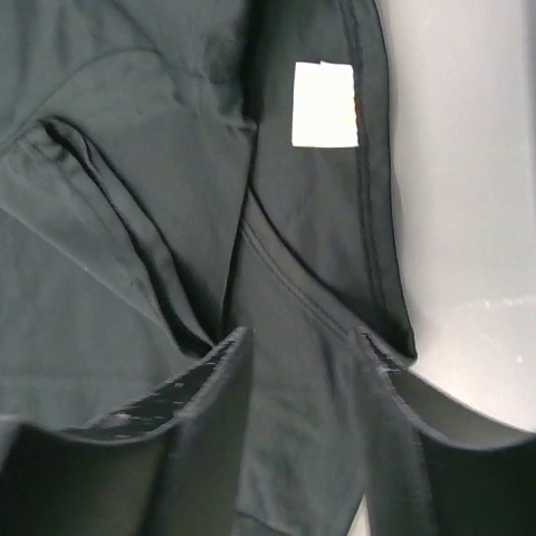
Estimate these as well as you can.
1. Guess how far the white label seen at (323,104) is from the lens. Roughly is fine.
About 0.17 m
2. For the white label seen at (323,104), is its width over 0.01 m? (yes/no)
Yes
